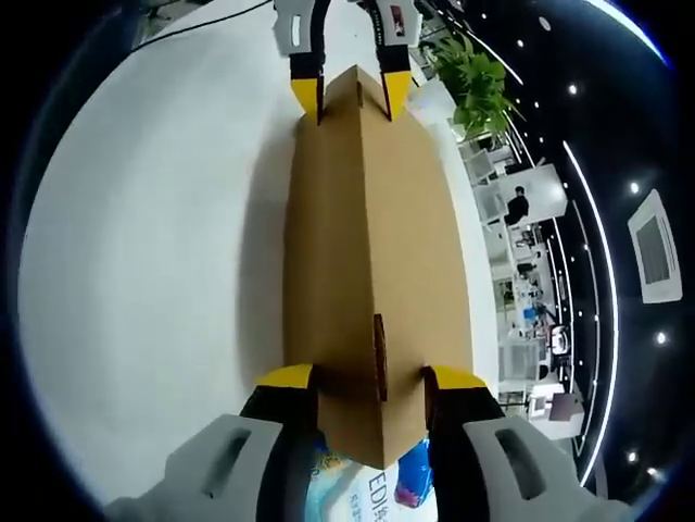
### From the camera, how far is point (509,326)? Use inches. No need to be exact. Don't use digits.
ninety-two inches

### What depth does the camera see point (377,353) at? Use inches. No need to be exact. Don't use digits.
four inches

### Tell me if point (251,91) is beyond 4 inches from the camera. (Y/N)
Y

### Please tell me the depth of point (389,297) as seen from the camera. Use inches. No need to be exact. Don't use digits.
four inches

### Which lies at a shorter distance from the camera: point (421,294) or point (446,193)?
point (421,294)

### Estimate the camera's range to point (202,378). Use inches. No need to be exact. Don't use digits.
four inches

